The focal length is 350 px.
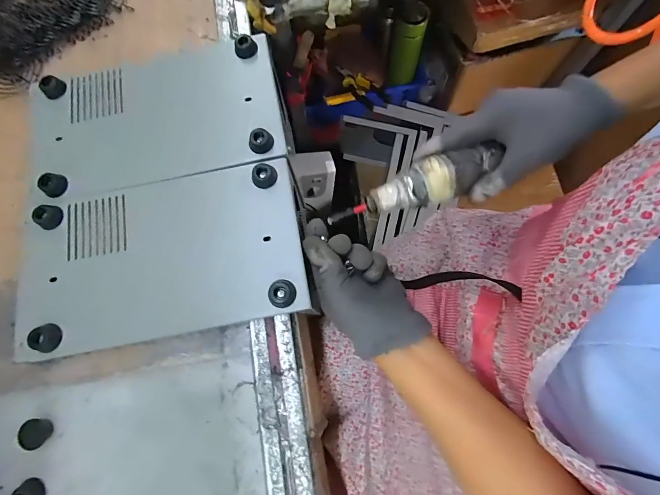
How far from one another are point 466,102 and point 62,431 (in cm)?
86.5

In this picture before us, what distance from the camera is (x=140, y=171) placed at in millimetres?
357

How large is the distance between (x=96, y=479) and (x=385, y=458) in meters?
0.27

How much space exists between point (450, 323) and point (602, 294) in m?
0.22

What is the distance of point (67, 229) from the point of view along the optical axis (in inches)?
13.55

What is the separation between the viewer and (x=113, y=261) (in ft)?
1.10

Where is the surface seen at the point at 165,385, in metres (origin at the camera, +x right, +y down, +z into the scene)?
(-0.152, 0.127, 0.320)

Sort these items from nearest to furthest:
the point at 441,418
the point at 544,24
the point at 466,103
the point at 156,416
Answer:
the point at 441,418 → the point at 156,416 → the point at 544,24 → the point at 466,103

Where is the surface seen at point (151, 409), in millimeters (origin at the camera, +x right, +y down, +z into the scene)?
(-161, 147, 314)

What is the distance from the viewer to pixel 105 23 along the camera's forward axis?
1.378 ft

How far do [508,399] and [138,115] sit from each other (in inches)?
18.58

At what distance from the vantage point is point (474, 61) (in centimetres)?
70.7

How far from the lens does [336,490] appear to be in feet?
1.37

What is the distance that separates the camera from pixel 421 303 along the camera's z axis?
38.8 centimetres

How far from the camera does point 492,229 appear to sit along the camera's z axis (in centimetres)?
38.1

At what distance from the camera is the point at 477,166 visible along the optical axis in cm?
30.8

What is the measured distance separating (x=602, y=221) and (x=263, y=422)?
29.3 centimetres

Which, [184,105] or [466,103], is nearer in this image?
[184,105]

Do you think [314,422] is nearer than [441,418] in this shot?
No

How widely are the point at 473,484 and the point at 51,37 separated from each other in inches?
24.82

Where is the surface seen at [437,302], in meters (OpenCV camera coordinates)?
(0.119, 0.061, 0.385)

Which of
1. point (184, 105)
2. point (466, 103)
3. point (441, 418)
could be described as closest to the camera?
point (441, 418)

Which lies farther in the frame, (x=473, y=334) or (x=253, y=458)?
(x=473, y=334)
